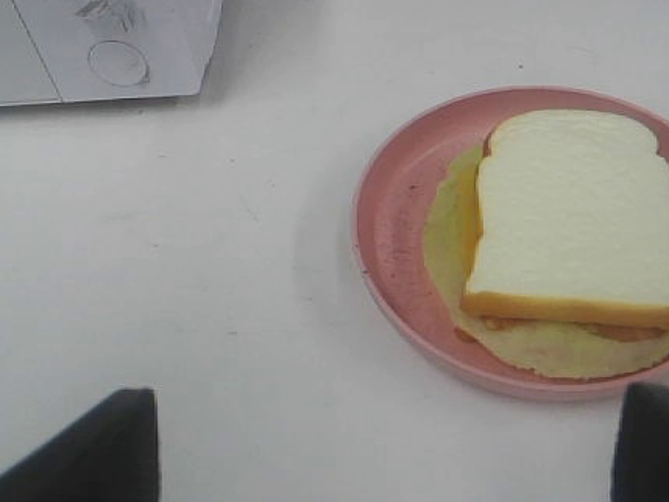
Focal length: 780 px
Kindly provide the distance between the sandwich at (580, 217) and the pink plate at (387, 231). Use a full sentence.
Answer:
The vector from the sandwich at (580, 217) to the pink plate at (387, 231) has a length of 11.0 cm.
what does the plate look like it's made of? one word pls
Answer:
Plastic
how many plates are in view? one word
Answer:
One
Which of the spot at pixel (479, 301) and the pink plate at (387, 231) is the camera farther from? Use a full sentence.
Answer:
For the spot at pixel (479, 301) versus the pink plate at (387, 231), the deeper object is the pink plate at (387, 231).
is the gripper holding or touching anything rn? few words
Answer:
No, nothing
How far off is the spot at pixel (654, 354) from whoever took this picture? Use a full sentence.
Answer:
Seen from the camera, the spot at pixel (654, 354) lies at a depth of 36.0 cm.
